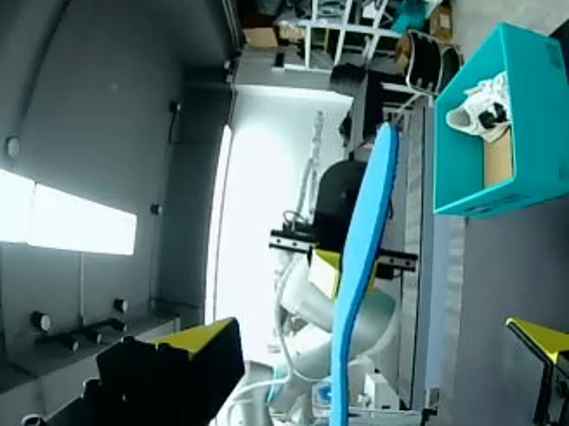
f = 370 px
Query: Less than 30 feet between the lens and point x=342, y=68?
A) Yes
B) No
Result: A
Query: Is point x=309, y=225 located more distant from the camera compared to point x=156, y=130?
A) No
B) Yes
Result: A
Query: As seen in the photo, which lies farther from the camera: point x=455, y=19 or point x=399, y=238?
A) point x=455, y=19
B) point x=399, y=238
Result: A
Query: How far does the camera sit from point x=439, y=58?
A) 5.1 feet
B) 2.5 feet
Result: A
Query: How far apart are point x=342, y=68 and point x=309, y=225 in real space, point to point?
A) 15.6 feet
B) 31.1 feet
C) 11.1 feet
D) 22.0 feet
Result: A
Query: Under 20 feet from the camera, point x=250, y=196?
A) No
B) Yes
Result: B
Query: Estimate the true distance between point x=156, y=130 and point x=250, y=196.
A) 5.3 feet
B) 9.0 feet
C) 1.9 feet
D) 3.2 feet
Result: A
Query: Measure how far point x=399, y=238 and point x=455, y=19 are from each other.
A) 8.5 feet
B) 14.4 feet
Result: A
